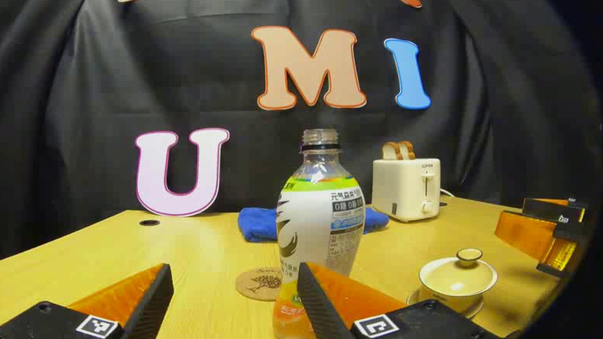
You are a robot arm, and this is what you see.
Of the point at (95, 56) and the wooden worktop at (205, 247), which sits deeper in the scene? the point at (95, 56)
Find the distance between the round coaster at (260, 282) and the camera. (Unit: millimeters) 285 mm
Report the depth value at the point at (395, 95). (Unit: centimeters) 78.2 cm
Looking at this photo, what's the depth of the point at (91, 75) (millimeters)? 524 mm
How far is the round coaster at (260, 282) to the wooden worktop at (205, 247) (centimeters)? 16.9 cm
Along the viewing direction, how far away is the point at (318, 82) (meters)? 0.709 m
